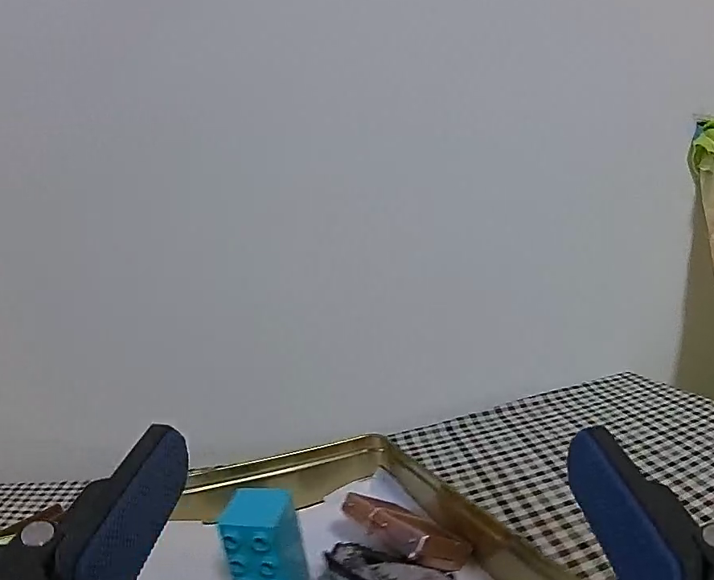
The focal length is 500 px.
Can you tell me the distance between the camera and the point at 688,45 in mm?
512

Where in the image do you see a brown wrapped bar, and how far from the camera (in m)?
[407, 528], 0.242 m

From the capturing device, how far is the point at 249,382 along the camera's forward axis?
0.457 meters

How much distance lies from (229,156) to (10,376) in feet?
1.039

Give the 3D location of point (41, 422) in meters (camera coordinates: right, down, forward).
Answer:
(-0.321, 0.135, 0.419)

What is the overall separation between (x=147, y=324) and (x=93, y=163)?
0.158m

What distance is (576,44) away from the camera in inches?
18.52

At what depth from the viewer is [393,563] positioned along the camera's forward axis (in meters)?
0.221

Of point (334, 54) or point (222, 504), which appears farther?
point (334, 54)

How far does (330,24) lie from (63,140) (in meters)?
0.273

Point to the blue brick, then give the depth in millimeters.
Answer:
(264, 551), 217 millimeters

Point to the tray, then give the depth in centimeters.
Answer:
[531,558], 20.2 centimeters

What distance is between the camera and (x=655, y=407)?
16.54 inches

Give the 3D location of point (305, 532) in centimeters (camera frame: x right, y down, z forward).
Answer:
(-3.7, 16.9, 31.7)

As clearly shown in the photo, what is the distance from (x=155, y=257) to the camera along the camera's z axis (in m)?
0.427

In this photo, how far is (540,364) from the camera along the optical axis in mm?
520

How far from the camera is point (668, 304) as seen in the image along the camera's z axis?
0.557 m

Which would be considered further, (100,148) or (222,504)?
(100,148)

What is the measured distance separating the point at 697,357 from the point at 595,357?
0.215m

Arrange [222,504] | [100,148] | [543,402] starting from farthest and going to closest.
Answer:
1. [543,402]
2. [100,148]
3. [222,504]
